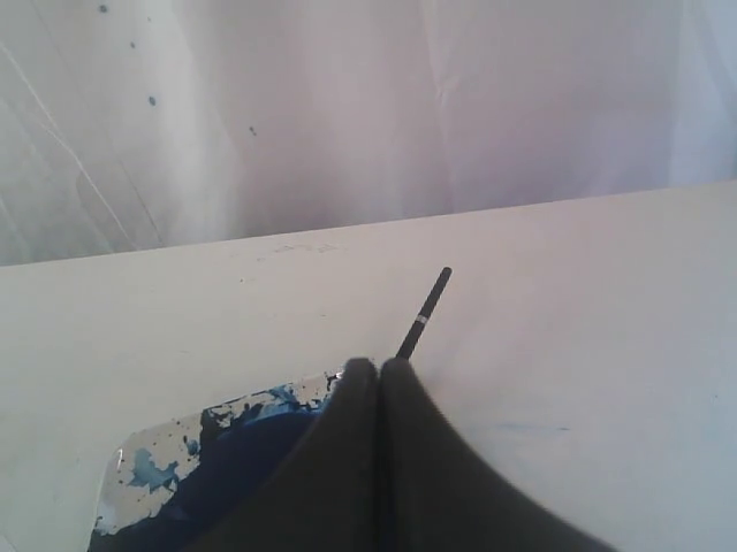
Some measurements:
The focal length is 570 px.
If you want to line up with the paint dish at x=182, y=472, is it a left or a right move? Answer: Left.
Tell me the distance from the viewpoint to the paint dish. Answer: 435 millimetres.
how much up/down does the arm need to go, in the gripper frame, to face the paint dish straight on Answer: 235 millimetres down.
